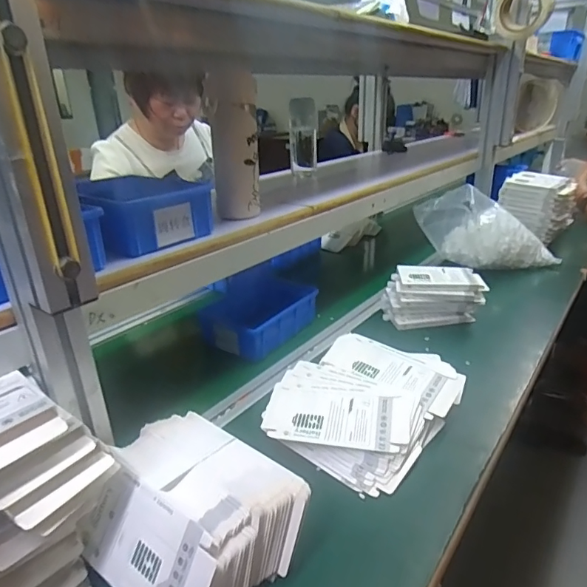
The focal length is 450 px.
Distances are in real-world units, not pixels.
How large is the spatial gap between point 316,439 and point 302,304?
30.8cm

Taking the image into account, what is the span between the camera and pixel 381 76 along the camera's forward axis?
4.366ft

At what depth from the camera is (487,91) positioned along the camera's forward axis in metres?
1.148

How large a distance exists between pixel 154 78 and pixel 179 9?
579mm

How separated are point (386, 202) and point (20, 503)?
2.429 feet

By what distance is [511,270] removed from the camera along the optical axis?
103.7 cm

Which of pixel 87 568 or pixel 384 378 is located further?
pixel 384 378

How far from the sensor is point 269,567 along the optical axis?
384mm

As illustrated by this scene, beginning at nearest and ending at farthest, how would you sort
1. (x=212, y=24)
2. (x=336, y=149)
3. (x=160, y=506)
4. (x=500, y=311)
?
1. (x=160, y=506)
2. (x=212, y=24)
3. (x=500, y=311)
4. (x=336, y=149)

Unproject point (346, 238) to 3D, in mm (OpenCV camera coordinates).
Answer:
(142, -148, 1198)

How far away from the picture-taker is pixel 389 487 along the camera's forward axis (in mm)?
481

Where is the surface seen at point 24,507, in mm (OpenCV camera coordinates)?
(-195, 155, 324)

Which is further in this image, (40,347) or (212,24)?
(212,24)

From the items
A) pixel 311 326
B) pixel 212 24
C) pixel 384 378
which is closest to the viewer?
pixel 212 24

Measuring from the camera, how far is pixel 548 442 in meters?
1.425

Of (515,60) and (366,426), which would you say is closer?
(366,426)

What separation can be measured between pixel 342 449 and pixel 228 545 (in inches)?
7.55

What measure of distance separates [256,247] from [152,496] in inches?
12.85

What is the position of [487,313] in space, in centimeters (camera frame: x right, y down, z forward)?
(46.9, 4.7, 108.0)

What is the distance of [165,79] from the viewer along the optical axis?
3.294 feet

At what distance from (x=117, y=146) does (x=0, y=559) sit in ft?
3.236

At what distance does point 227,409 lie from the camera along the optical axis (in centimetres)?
60.9

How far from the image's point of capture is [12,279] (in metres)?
0.367
